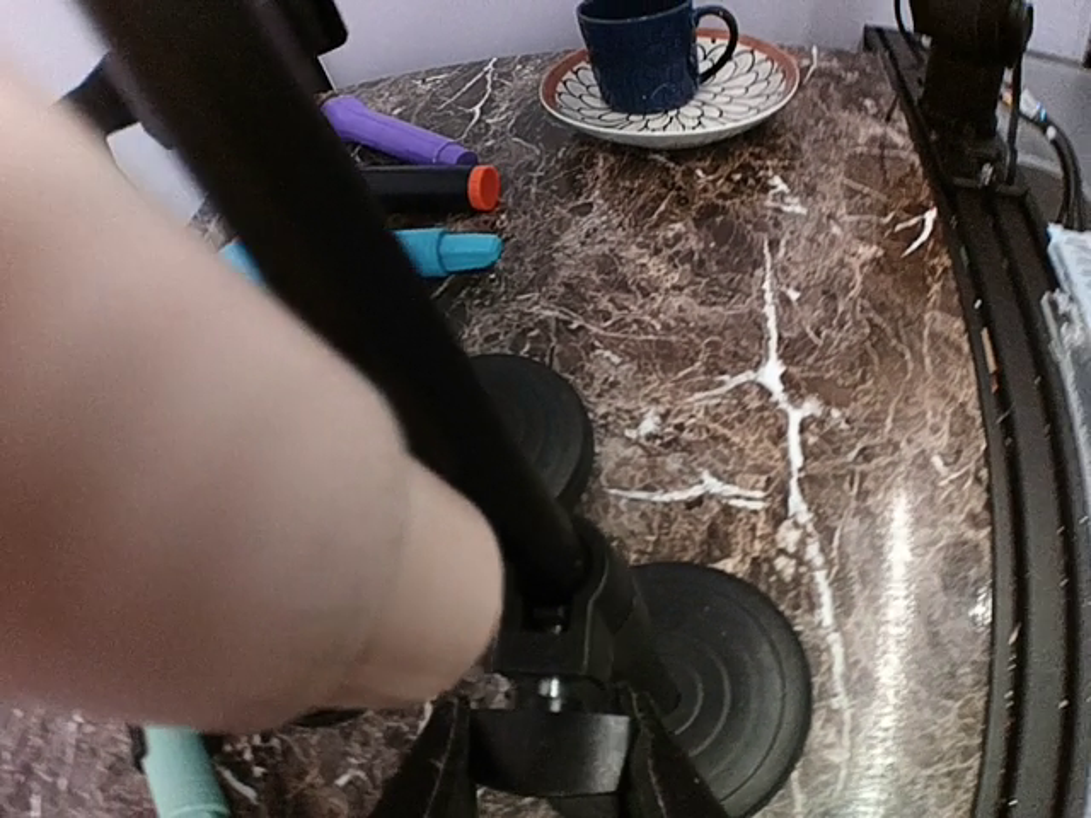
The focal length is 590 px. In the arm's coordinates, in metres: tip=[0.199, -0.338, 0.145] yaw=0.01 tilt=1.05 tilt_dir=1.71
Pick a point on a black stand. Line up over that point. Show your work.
Black stand: pixel (619, 725)
Where the gripper would land: (545, 722)
Offset right in the image ≈ 0.015 m
Offset up in the image ≈ -0.002 m
Image right, in the arm's axes = (cos(yaw), sin(yaw)) = (cos(0.01), sin(0.01)) = (1.000, 0.010)
Image up, in the arm's axes = (-sin(yaw), cos(yaw)) = (-0.010, 1.000)
Move = offset right * image right + offset up * image up = 0.015 * (1.000, 0.010) + (-0.002) * (-0.010, 1.000) = (0.015, -0.002) m
Target = tip + move = (0.199, -0.338) + (0.015, -0.002) = (0.214, -0.340) m
Length of the move = sqrt(0.015^2 + (-0.002)^2) = 0.015 m
Lined up to begin with (within 0.02 m)? 0.015 < 0.02, so yes
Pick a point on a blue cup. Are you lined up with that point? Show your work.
Blue cup: pixel (641, 43)
Where the gripper would land: (545, 722)
Offset right in the image ≈ 0.069 m
Offset up in the image ≈ 0.410 m
Image right, in the arm's axes = (cos(yaw), sin(yaw)) = (cos(0.01), sin(0.01)) = (1.000, 0.010)
Image up, in the arm's axes = (-sin(yaw), cos(yaw)) = (-0.010, 1.000)
Move = offset right * image right + offset up * image up = 0.069 * (1.000, 0.010) + 0.410 * (-0.010, 1.000) = (0.065, 0.411) m
Target = tip + move = (0.199, -0.338) + (0.065, 0.411) = (0.264, 0.073) m
Length of the move = sqrt(0.065^2 + 0.411^2) = 0.416 m
Lined up (within 0.02 m)? 0.416 >= 0.02, so no
